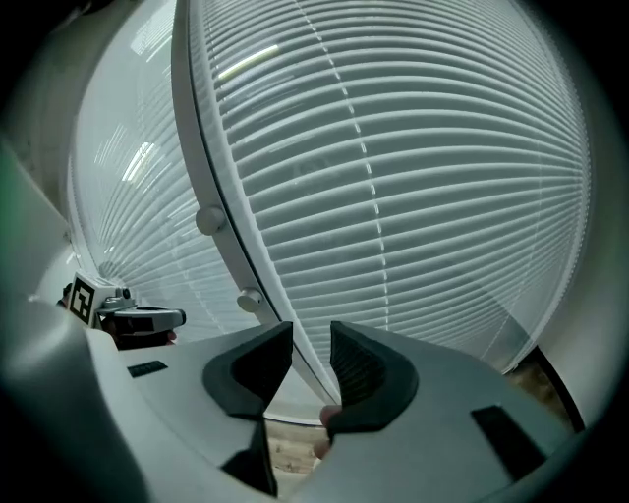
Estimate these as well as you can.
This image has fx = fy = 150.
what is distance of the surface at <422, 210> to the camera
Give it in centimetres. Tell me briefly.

It's about 15.9 cm away.

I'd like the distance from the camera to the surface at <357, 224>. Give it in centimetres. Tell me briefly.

Maybe 17.8 cm.

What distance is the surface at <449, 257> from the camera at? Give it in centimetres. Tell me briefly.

17.9 cm.

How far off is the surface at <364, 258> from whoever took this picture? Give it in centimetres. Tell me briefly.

Estimated at 19.2 cm.

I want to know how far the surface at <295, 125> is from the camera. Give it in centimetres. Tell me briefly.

14.4 cm.

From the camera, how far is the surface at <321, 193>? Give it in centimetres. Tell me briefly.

Looks like 16.9 cm.

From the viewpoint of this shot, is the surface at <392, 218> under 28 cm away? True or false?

true

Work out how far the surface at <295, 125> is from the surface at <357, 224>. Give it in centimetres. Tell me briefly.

Around 14.3 cm.

